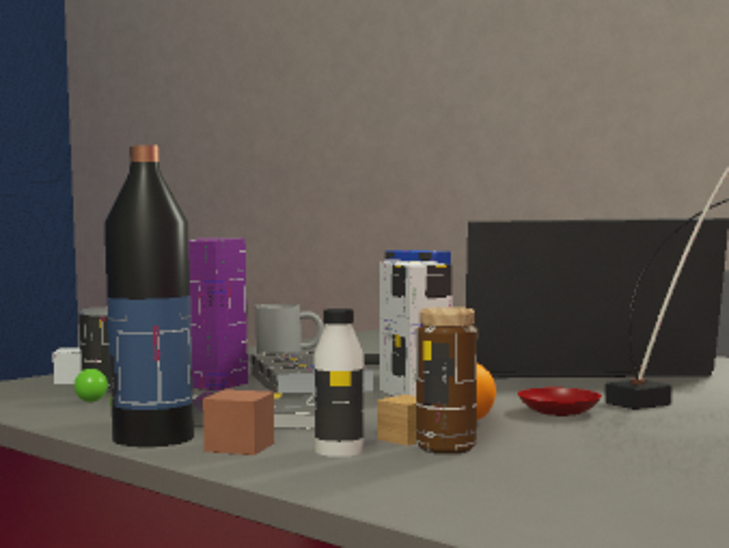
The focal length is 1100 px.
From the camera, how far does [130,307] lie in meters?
1.115

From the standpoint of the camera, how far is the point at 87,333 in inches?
56.78

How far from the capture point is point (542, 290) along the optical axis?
1.534 meters

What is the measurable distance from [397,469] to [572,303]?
58.3 centimetres

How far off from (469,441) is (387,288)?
1.216 ft

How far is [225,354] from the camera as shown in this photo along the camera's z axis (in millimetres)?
1471

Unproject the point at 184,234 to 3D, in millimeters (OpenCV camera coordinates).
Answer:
(-188, -41, 1139)

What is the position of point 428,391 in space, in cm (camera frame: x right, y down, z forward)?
(6.3, 11.7, 109.1)

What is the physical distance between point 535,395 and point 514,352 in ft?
0.696

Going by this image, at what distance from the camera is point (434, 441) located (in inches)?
42.93

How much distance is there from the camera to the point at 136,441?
1.124 metres

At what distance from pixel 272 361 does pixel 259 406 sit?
41.8 centimetres

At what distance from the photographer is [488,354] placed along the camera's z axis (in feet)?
5.091

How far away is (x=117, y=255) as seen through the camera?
1.117 metres
